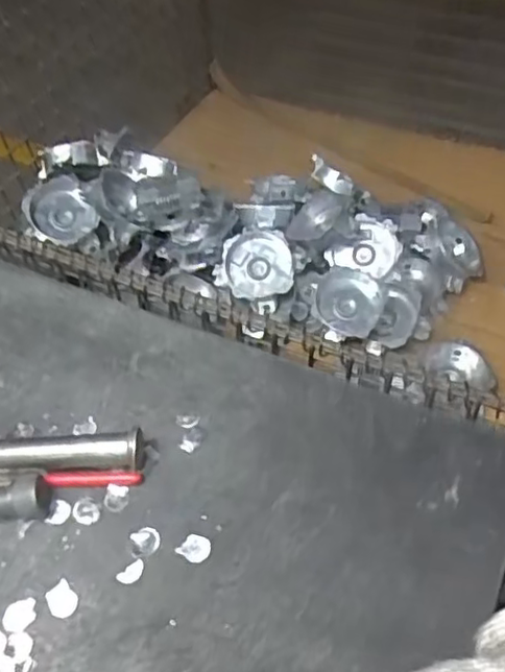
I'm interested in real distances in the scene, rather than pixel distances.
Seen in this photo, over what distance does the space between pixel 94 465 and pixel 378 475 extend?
0.166m

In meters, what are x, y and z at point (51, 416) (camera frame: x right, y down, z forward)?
(-0.129, 0.052, 0.427)

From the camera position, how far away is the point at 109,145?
157.3 cm

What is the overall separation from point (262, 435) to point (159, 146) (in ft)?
4.984

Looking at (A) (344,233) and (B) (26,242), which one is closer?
(B) (26,242)

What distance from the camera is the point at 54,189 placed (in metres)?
1.311

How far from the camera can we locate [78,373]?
17.57 inches

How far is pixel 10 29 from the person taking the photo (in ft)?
4.126

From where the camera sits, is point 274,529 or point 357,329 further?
point 357,329

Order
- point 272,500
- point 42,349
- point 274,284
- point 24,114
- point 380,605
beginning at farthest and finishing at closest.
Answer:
point 24,114
point 274,284
point 42,349
point 272,500
point 380,605

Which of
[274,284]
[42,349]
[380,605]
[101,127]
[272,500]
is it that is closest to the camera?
[380,605]

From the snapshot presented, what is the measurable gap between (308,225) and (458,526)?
1041 millimetres

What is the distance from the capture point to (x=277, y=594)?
0.344 metres

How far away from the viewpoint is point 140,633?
1.101ft

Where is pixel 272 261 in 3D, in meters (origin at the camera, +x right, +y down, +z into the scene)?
(0.039, -0.143, 1.281)

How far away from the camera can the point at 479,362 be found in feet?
3.965

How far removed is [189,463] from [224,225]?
95.5 centimetres

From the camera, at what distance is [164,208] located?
1.250 metres

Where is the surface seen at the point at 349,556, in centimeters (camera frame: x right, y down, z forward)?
(5.2, 11.9, 35.4)

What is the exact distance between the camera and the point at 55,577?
0.359m

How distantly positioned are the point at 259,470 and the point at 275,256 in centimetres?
91.9

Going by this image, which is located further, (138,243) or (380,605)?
(138,243)

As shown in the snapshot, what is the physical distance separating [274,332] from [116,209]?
0.578 m
